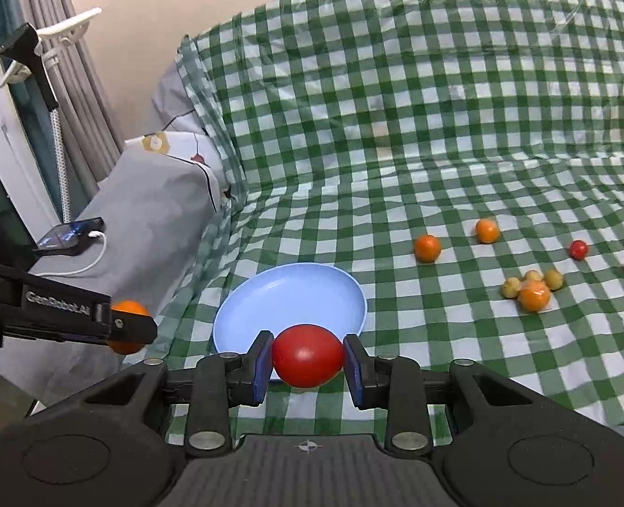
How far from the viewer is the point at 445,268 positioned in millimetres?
453

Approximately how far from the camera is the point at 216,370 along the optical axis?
87mm

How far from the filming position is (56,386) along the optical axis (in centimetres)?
29.5

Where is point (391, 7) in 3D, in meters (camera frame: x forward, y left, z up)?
(0.564, -0.165, 0.508)

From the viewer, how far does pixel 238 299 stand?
0.470 meters

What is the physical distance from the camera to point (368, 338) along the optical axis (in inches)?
15.26

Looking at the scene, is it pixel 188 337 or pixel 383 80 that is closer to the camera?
pixel 188 337

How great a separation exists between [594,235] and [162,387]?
0.590m

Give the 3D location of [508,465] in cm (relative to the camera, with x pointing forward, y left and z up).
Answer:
(4.4, -3.4, -3.6)

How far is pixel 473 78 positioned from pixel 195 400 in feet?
2.487

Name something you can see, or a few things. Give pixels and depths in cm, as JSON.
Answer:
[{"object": "red tomato", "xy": [308, 355], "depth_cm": 12.2}]

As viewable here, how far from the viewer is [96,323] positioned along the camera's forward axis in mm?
142

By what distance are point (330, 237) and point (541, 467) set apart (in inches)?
21.18

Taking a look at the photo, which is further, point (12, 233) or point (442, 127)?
point (12, 233)

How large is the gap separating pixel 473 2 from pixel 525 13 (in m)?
0.124

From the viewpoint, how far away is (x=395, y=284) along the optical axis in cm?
45.5

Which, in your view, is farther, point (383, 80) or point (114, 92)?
point (114, 92)

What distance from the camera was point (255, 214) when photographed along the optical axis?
67.7cm
